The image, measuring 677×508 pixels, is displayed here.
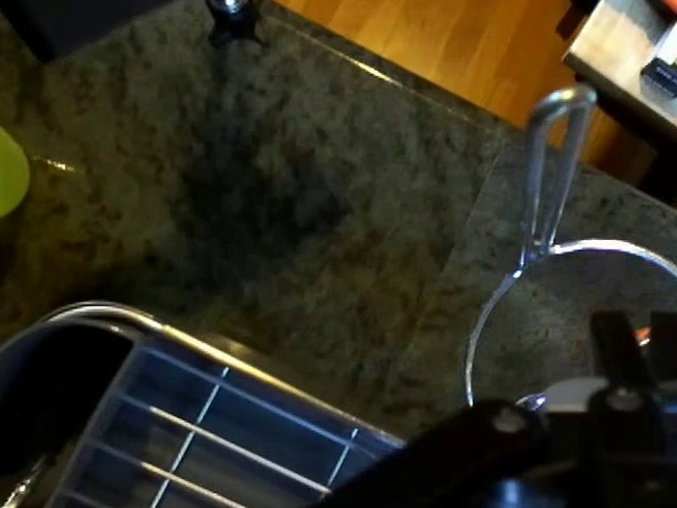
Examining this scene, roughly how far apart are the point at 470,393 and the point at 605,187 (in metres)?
0.17

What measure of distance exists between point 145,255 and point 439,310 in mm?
194

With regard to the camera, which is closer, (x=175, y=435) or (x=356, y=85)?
(x=175, y=435)

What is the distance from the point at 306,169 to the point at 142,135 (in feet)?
0.35

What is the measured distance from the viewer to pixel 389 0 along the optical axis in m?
1.52

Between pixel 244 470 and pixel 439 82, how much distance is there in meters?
1.12

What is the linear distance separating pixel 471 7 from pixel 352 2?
0.22 m

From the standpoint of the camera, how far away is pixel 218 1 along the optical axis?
1.453ft

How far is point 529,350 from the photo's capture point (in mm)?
553

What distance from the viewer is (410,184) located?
22.21 inches

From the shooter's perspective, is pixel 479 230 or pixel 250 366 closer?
pixel 250 366

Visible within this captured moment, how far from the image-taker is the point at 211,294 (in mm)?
560

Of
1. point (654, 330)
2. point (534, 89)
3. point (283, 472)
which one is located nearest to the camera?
point (654, 330)

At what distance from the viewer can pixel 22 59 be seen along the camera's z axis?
1.879 feet

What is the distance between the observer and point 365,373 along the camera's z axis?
55.4cm

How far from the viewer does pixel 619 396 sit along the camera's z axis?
0.12m

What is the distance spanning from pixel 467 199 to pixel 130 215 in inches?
8.68

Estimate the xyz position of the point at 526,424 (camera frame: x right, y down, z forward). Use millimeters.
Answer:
(27, 25, 116)

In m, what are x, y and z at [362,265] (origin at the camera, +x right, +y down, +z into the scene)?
(0.017, 0.008, 0.560)

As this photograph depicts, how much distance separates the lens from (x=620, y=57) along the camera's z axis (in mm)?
655

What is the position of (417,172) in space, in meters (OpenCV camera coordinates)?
(0.055, -0.056, 0.565)

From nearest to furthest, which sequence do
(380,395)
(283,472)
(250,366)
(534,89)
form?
(250,366), (283,472), (380,395), (534,89)

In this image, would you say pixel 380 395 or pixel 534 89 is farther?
pixel 534 89
